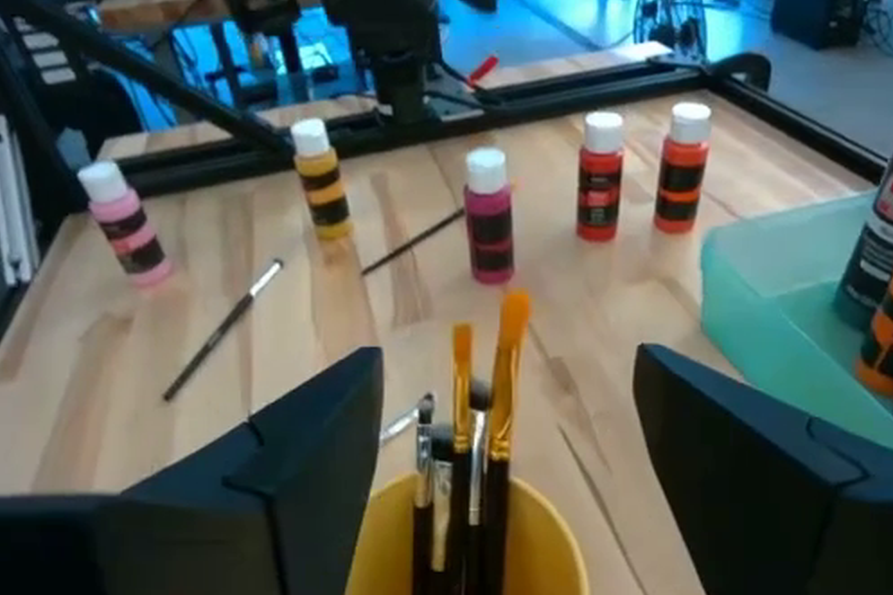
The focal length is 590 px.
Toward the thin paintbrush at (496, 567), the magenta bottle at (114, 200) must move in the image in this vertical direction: down.
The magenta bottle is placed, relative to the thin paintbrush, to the left in this shot.
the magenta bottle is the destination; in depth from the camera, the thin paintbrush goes farther
